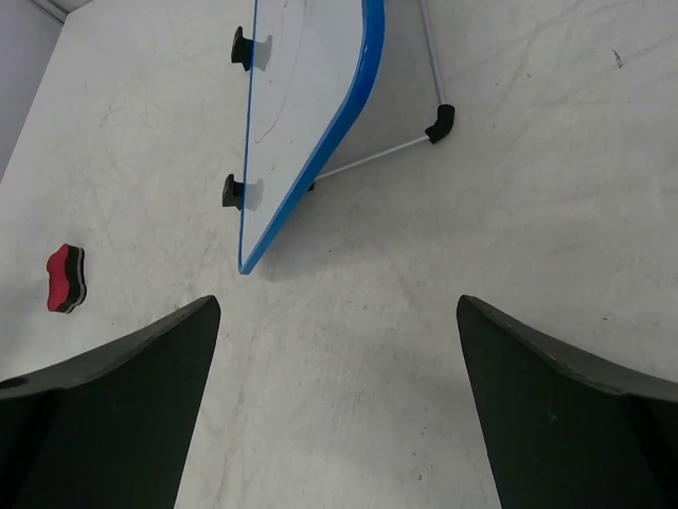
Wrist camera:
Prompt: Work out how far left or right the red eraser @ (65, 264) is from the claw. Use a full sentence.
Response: Relative to the jaws, the side-to-side position of the red eraser @ (65, 264) is 289 mm left.

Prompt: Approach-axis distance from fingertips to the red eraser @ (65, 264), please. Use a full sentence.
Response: Depth-wise, along the approach, the red eraser @ (65, 264) lies in front of the fingers by 190 mm.

